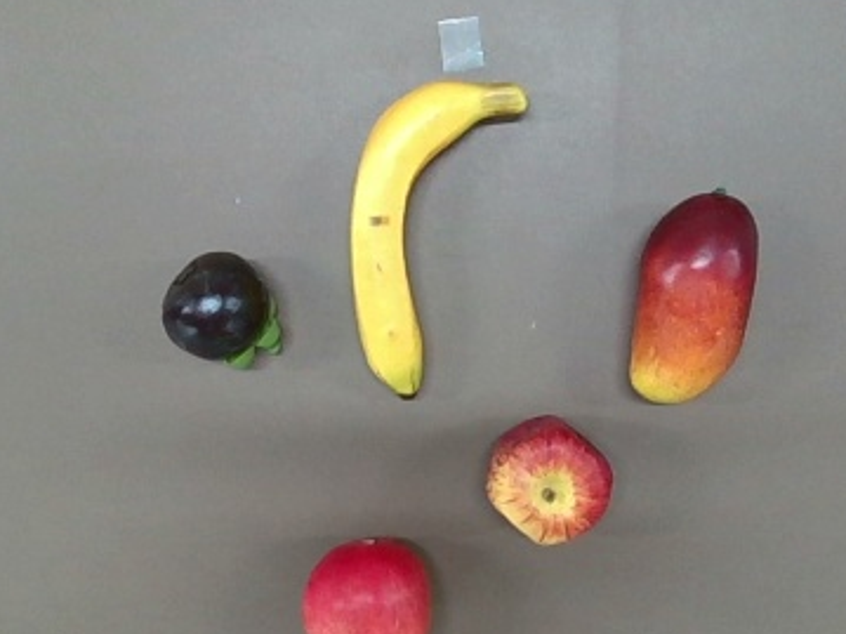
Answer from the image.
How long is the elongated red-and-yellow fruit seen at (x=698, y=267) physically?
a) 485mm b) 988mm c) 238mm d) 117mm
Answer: d
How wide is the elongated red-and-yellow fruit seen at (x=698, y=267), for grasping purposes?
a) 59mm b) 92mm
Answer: a
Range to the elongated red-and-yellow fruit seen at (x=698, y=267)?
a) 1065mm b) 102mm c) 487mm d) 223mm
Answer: c
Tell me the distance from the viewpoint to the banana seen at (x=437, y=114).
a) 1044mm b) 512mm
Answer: b
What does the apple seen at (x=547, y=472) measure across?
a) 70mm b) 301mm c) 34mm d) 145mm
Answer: a
